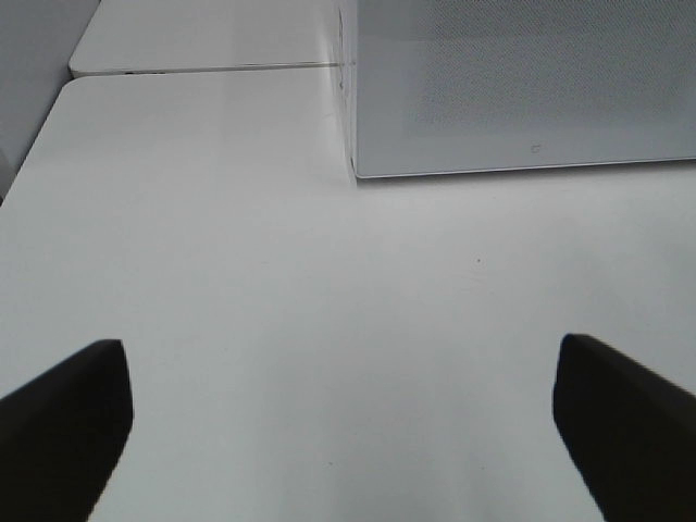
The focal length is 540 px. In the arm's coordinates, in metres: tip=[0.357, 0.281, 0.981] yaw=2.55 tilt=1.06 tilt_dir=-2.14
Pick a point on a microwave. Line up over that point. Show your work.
Microwave: at (452, 86)
Spot straight below the gripper: below the picture
Offset right in the picture ≈ 0.088 m
Offset up in the picture ≈ 0.334 m
Picture right, in the arm's axes = (cos(yaw), sin(yaw)) = (cos(2.55), sin(2.55)) = (-0.830, 0.558)
Picture up, in the arm's axes = (-sin(yaw), cos(yaw)) = (-0.558, -0.830)
Move = offset right * picture right + offset up * picture up = 0.088 * (-0.830, 0.558) + 0.334 * (-0.558, -0.830) = (-0.259, -0.228) m
Goal = tip + move = (0.357, 0.281) + (-0.259, -0.228) = (0.098, 0.053) m
Distance to move = sqrt((-0.259)^2 + (-0.228)^2) = 0.345 m
Already lined up (within 0.02 m)? 0.345 >= 0.02, so no
